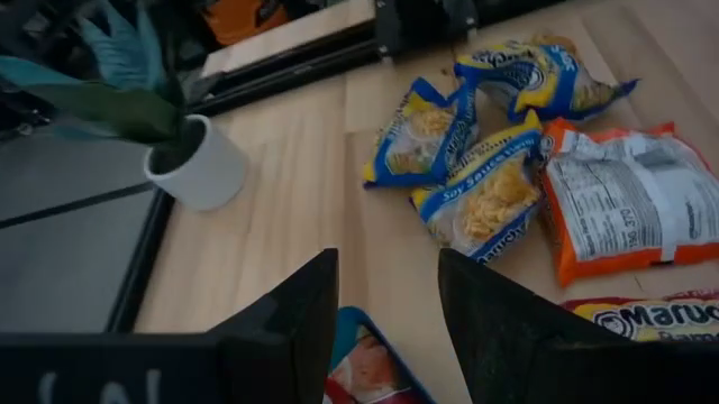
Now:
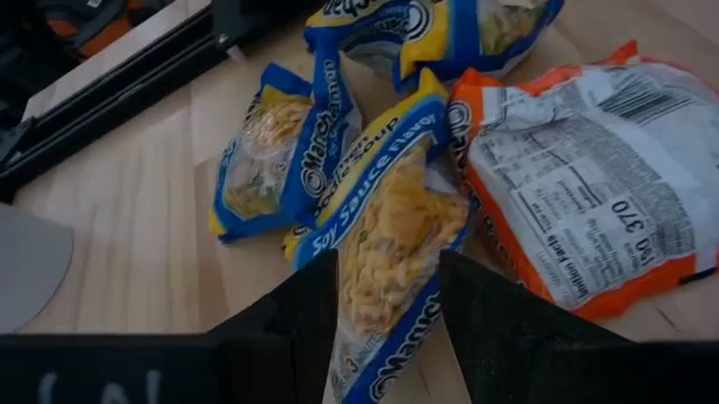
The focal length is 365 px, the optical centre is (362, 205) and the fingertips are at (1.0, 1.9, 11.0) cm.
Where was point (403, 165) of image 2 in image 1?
[513, 162]
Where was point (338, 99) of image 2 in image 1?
[470, 115]
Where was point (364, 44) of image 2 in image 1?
[490, 81]
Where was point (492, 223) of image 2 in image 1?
[550, 206]
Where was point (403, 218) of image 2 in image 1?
[508, 187]
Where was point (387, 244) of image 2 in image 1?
[495, 198]
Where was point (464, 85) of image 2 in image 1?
[554, 126]
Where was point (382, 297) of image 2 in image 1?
[486, 224]
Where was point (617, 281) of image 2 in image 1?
[613, 251]
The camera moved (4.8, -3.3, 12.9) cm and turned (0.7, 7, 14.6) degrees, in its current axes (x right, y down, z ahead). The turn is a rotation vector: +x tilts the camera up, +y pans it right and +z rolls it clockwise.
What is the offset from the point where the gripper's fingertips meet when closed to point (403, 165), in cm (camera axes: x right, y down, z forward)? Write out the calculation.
Same point in image 1: (513, 162)
Lens distortion: small
Without the rotation = (513, 162) rotated by (-0.7, -7, -14.6) degrees = (449, 138)
Shift in x = 449 − 403 = 46 px
Pixels from centre = 449 − 362 = 87 px
Depth = (focal length × move right − pixels from centre × move ahead) ÷ shift = (365 × 4.8 − 87 × 12.9) ÷ 46 = (1752 − 1122.3) ÷ 46 = 629.7 ÷ 46 = 13.7 cm
Right of the camera = (x − centre x) × depth ÷ focal length = (403 − 362) × 13.7 ÷ 365 = 1.5 cm
Down from the camera = (y − centre y) × depth ÷ focal length = (165 − 205) × 13.7 ÷ 365 = -1.5 cm
From the fingertips = (right, down, depth) − fingertips = (1.5, -1.5, 13.7) − (1.0, 1.9, 11.0) = (0.5, -3.4, 2.7) cm
Between the fingers? no
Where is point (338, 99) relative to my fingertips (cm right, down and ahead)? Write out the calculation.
Same point in image 1: (470, 115)
Lens distortion: small
Without the rotation = (470, 115) rotated by (-0.7, -7, -14.6) degrees = (399, 104)
Shift in x = 399 − 338 = 61 px
Pixels from centre = 399 − 362 = 37 px
Depth = (focal length × move right − pixels from centre × move ahead) ÷ shift = (365 × 4.8 − 37 × 12.9) ÷ 61 = (1752 − 477.3) ÷ 61 = 1274.7 ÷ 61 = 20.9 cm
Right of the camera = (x − centre x) × depth ÷ focal length = (338 − 362) × 20.9 ÷ 365 = -1.4 cm
Down from the camera = (y − centre y) × depth ÷ focal length = (99 − 205) × 20.9 ÷ 365 = -6.1 cm
From the fingertips = (right, down, depth) − fingertips = (-1.4, -6.1, 20.9) − (1.0, 1.9, 11.0) = (-2.4, -8.0, 9.9) cm
Between the fingers? no
